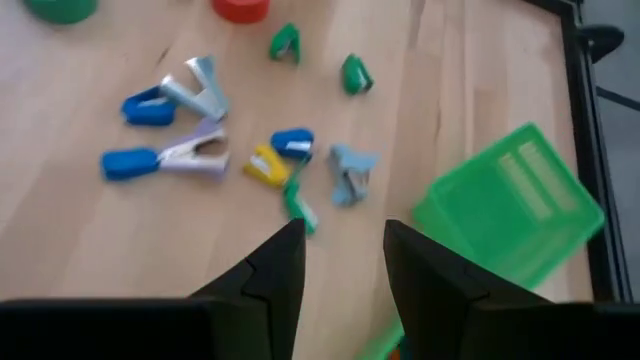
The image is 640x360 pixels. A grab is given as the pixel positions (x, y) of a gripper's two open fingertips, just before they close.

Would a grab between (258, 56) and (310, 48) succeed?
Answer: Yes

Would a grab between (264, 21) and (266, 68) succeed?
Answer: No

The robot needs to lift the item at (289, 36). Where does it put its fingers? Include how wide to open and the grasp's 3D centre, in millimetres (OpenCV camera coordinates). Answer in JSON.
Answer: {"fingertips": [[251, 43], [313, 45]], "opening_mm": 65, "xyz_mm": [-37, -139, 334]}

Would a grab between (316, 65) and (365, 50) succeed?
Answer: No

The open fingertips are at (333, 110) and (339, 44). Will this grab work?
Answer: No

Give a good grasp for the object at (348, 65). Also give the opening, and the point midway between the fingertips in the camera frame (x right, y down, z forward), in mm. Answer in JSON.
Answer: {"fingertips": [[350, 46], [353, 113]], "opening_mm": 85, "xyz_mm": [35, -107, 342]}

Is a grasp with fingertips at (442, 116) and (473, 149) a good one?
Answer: No

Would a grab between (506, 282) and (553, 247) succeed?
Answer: No

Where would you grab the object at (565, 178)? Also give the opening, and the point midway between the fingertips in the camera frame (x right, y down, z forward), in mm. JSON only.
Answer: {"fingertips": [[456, 152], [477, 181]], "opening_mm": 34, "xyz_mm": [143, -13, 312]}

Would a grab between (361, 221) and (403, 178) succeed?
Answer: No

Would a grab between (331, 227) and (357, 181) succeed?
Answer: No

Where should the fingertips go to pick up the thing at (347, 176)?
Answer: [[325, 195], [368, 153]]

